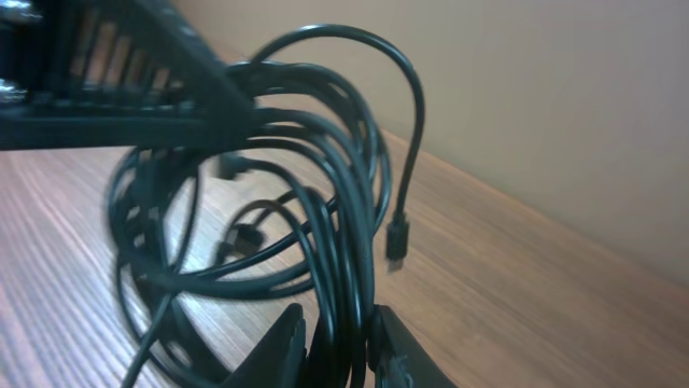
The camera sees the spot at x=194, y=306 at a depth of 14.6 inches.
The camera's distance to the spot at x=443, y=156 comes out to 26.6 inches.
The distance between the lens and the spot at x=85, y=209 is 17.5 inches.
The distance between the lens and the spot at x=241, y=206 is 19.4 inches.
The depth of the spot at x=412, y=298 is 16.7 inches.
